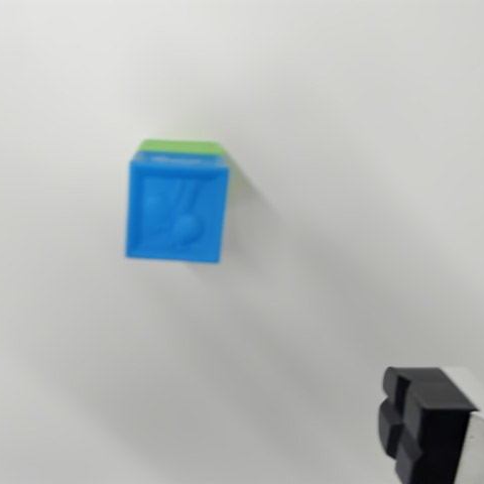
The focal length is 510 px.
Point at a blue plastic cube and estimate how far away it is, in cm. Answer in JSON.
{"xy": [177, 176], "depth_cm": 27.3}
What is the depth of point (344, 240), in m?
0.392
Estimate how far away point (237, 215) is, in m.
0.385
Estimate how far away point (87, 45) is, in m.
0.351
